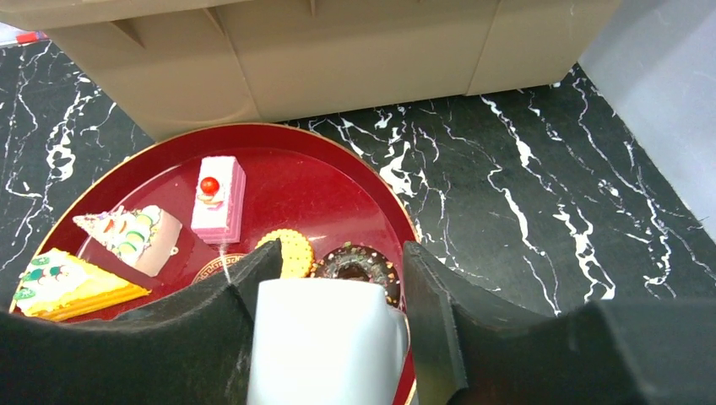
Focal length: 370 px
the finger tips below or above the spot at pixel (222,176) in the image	below
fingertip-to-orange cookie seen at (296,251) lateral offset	left 4.0 cm
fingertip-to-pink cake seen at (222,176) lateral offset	left 10.0 cm
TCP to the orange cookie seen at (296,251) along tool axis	7.6 cm
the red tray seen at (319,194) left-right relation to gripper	left
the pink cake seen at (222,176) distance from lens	29.3 cm
